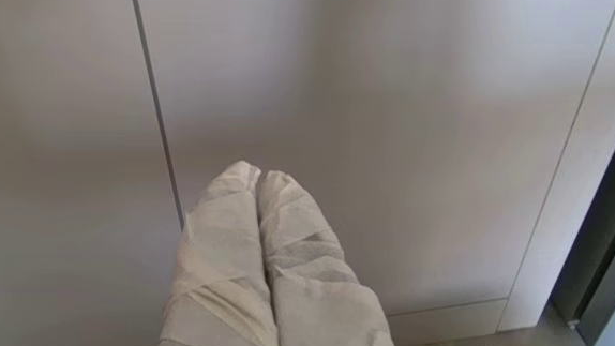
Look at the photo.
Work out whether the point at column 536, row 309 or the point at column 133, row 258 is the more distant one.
The point at column 536, row 309

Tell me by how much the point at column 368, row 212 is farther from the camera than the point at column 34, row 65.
Around 265 mm

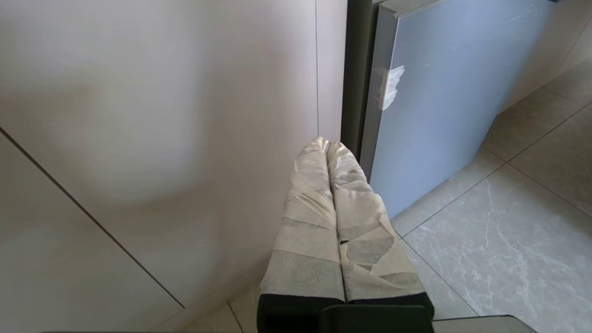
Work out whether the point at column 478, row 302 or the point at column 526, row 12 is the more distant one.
The point at column 478, row 302

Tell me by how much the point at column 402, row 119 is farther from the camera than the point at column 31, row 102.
Around 366 mm

